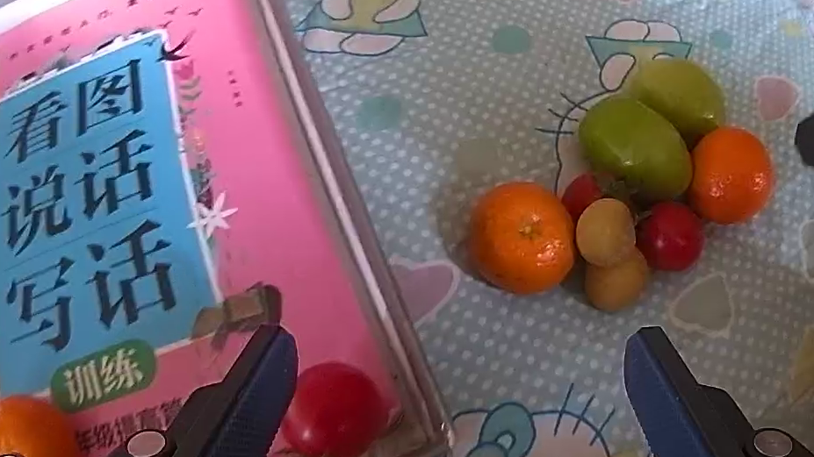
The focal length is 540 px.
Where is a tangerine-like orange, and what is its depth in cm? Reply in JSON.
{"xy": [522, 229], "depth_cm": 19.1}
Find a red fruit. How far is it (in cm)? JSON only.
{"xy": [669, 233], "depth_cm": 20.9}
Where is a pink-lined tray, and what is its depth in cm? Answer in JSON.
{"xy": [118, 186], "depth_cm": 19.6}
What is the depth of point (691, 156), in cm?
22.8
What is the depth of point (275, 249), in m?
0.194
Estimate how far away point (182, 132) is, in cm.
21.4
